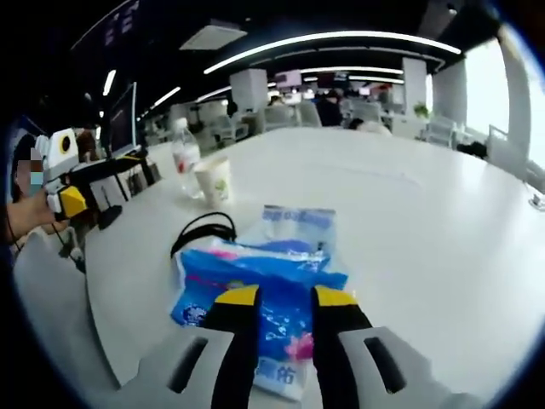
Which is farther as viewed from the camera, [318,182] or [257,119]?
[257,119]

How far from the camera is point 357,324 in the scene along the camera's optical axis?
0.067 metres

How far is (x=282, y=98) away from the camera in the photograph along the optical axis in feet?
9.930

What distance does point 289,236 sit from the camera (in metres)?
0.216

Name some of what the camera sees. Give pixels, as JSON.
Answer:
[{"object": "white table", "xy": [444, 222]}]

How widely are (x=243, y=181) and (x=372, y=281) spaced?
343 millimetres

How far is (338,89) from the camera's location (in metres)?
2.582

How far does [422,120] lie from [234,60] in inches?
182.42

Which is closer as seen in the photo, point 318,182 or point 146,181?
point 318,182

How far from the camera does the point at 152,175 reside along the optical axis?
64.8cm

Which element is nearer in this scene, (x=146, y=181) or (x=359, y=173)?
(x=359, y=173)

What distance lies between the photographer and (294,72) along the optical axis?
2.709 m

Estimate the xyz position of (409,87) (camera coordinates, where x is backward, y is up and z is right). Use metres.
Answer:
(-3.262, 3.415, 3.585)

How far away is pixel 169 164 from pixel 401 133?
3267mm

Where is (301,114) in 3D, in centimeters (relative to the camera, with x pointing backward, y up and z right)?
(-241.2, 138.7, 28.0)

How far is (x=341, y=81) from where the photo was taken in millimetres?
2499

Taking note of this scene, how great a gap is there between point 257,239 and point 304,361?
0.145m

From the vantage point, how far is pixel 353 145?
23.52 inches
